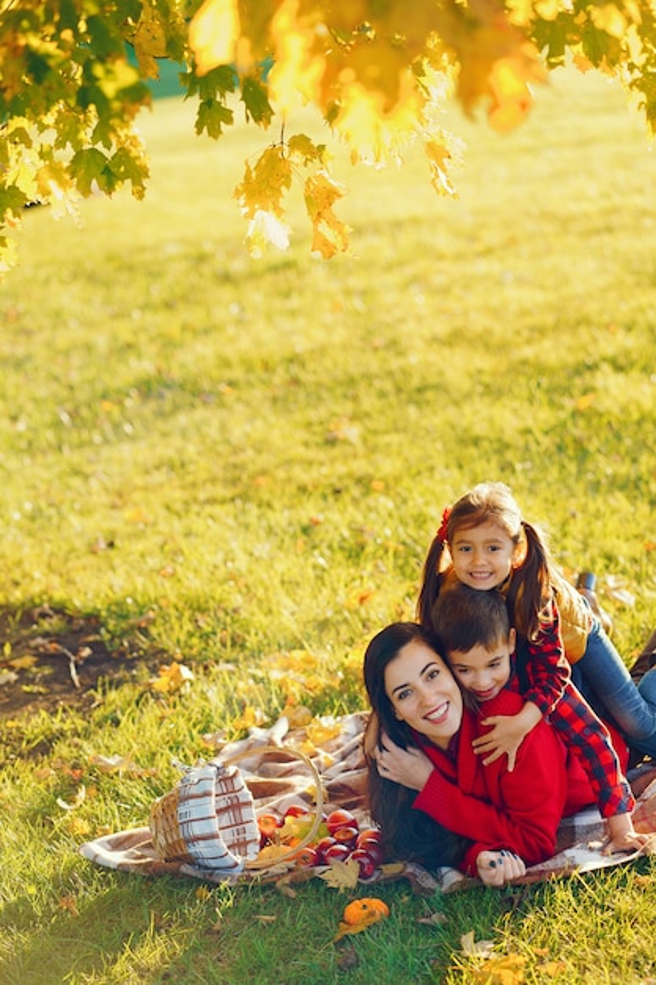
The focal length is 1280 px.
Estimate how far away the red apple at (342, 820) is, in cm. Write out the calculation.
Edge pixels: (325, 821), (357, 821)
True size ~ 9.8 cm
Size in pixels = 357 - 325 = 32 px
Distance = focal length * true size / size in pixels = 1280 * 9.8 / 32 = 392.0 cm
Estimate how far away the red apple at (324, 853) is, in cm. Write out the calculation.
Edge pixels: (329, 836), (318, 866)
True size ~ 9.5 cm
Size in pixels = sqrt((329 - 318)**2 + (866 - 836)**2) = 32 px
Distance = focal length * true size / size in pixels = 1280 * 9.5 / 32 = 380.0 cm
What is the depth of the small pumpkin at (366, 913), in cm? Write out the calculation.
Edge pixels: (343, 913), (389, 910)
True size ~ 12.5 cm
Size in pixels = sqrt((389 - 343)**2 + (913 - 910)**2) = 46 px
Distance = focal length * true size / size in pixels = 1280 * 12.5 / 46 = 347.8 cm
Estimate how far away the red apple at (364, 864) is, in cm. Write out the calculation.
Edge pixels: (365, 850), (365, 880)
True size ~ 8.7 cm
Size in pixels = 880 - 850 = 30 px
Distance = focal length * true size / size in pixels = 1280 * 8.7 / 30 = 371.2 cm
